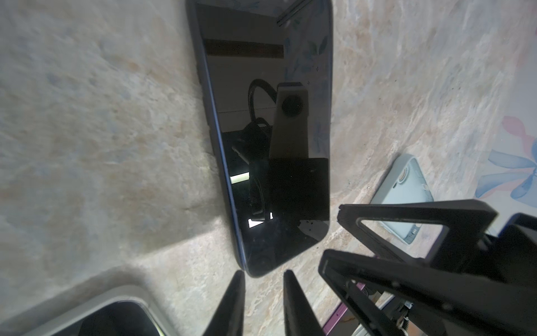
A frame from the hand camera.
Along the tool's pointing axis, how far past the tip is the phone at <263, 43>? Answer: 4.8 centimetres
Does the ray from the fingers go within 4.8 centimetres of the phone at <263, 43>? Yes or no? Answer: no
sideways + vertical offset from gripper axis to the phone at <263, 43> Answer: 0.2 centimetres to the right, 9.9 centimetres up
